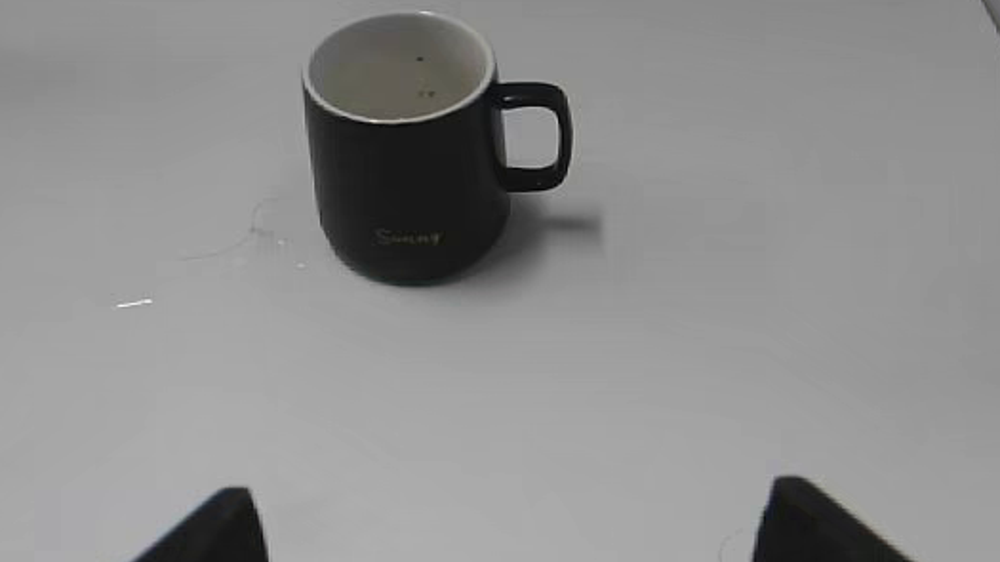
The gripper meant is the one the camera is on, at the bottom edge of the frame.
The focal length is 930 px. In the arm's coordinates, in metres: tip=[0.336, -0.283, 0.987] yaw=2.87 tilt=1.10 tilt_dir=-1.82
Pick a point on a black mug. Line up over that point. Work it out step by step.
Black mug: at (404, 143)
Going straight down, the gripper lands: below the picture
Offset right in the picture ≈ -0.045 m
Offset up in the picture ≈ 0.242 m
Picture right, in the arm's axes = (cos(yaw), sin(yaw)) = (cos(2.87), sin(2.87)) = (-0.963, 0.268)
Picture up, in the arm's axes = (-sin(yaw), cos(yaw)) = (-0.268, -0.963)
Move = offset right × picture right + offset up × picture up = -0.045 × (-0.963, 0.268) + 0.242 × (-0.268, -0.963) = (-0.022, -0.245) m
New position = tip + move = (0.336, -0.283) + (-0.022, -0.245) = (0.314, -0.528) m
Distance to move = √((-0.022)² + (-0.245)²) = 0.246 m
Lined up before moving (within 0.02 m)? 0.246 ≥ 0.02, so no
